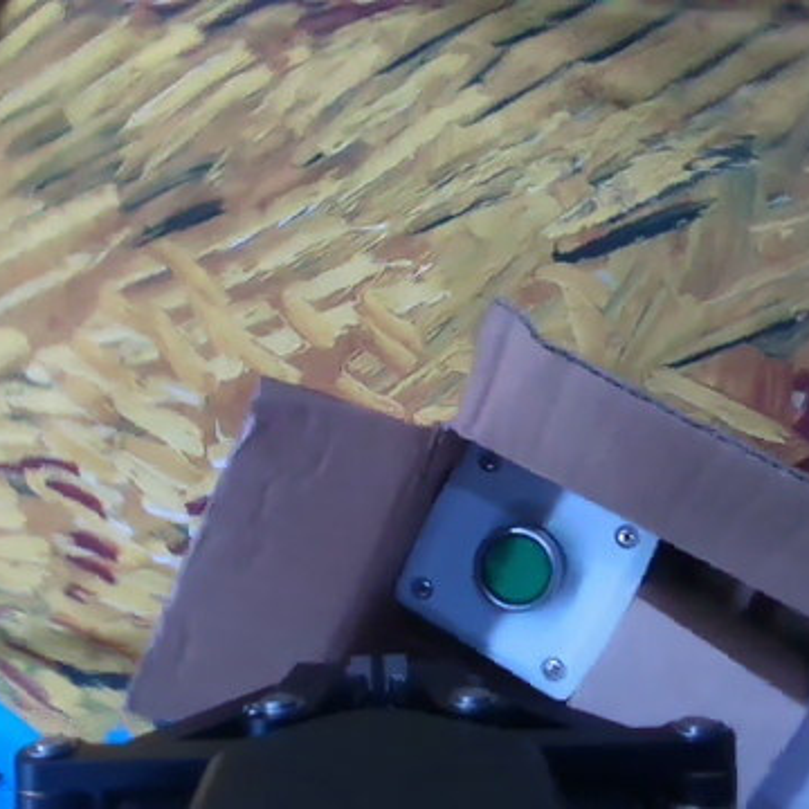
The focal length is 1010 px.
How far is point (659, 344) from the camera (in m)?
0.418
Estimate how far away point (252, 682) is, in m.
0.298
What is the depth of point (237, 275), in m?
0.460
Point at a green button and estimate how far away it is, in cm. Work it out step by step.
Position in the image: (517, 565)
Endpoints: (516, 529), (516, 607)
Span in the image = 607 − 529 = 78 px
Real span ≈ 2.7 cm
Distance from the camera = focal length × real span ÷ span in the image = 1010 × 2.7 ÷ 78 = 35.0 cm
